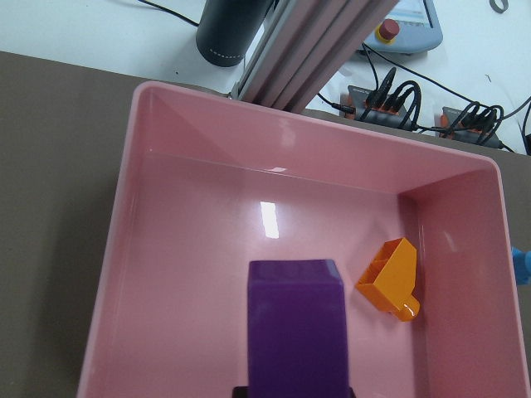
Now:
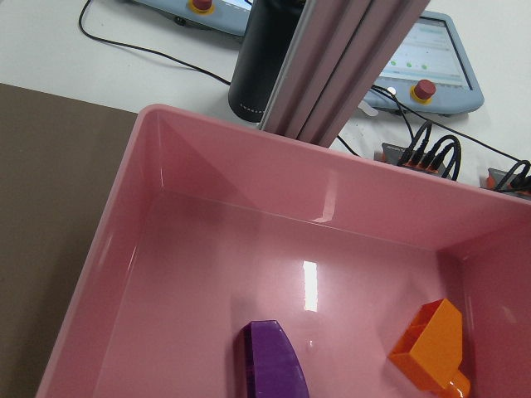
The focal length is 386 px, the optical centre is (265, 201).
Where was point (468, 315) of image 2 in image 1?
[420, 247]
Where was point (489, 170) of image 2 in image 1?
[444, 108]
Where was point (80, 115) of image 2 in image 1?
[56, 77]
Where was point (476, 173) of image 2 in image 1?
[432, 111]
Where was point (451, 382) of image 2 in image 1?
[405, 305]
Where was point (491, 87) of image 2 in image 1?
[450, 22]
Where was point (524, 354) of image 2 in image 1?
[463, 279]
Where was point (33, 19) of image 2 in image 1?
out of view
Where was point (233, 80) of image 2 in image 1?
[200, 25]
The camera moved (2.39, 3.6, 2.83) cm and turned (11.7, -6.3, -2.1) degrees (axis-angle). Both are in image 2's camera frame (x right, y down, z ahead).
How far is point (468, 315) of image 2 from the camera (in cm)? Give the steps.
Match in image 1: (420, 247)
Lens distortion: small
With the camera's turn undone = (420, 247) rotated by (-11.7, 6.3, 2.1) degrees = (478, 342)
Disparity in y = 342 − 315 = 27 px
Pixels from centre = 342 − 201 = 141 px
Depth = (focal length × move down − pixels from centre × move ahead) / disparity = (386 × 3.6 − 141 × 2.83) / 27 = (1389.6 − 399.03) / 27 = 990.57 / 27 = 36.7 cm
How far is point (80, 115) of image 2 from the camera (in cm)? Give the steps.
Match in image 1: (56, 77)
Lens distortion: small
With the camera's turn undone = (56, 77) rotated by (-11.7, 6.3, 2.1) degrees = (118, 158)
Disparity in y = 158 − 115 = 43 px
Pixels from centre = 158 − 201 = -43 px
Depth = (focal length × move down − pixels from centre × move ahead) / disparity = (386 × 3.6 − (-43) × 2.83) / 43 = (1389.6 − (-121.69)) / 43 = 1511.29 / 43 = 35.1 cm
